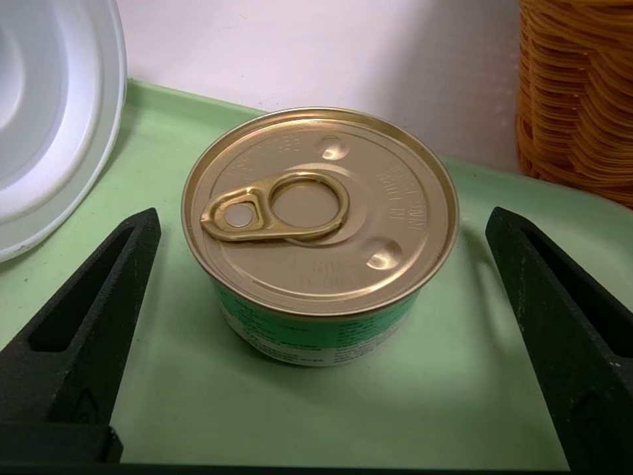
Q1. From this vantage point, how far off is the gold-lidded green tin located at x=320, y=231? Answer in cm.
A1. 9.8 cm.

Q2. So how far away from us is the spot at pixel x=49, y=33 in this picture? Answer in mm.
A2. 126 mm.

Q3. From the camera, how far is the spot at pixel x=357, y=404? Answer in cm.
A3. 11.7 cm.

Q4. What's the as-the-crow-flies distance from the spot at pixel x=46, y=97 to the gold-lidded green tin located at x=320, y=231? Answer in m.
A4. 0.103 m.

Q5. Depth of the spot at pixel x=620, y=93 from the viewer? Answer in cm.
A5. 10.5 cm.

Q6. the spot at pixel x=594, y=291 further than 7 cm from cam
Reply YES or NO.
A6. YES.

